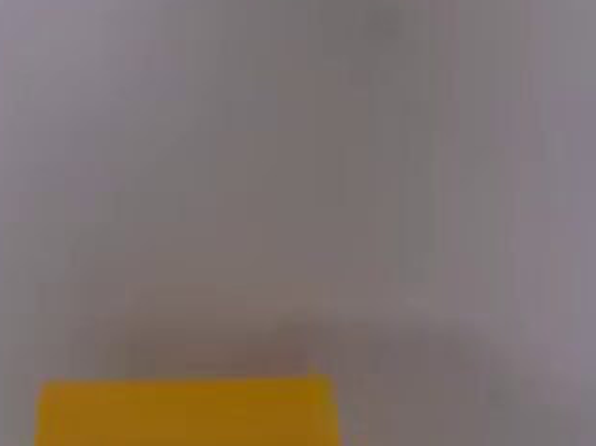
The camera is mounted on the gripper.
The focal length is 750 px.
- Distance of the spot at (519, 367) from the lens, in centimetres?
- 10.6 cm
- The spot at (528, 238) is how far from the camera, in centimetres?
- 9.9 cm
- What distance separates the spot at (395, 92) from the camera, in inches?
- 3.6 in
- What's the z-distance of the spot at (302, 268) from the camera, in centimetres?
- 9.9 cm
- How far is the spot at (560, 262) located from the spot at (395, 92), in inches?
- 1.2 in
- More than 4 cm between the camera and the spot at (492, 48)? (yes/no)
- yes
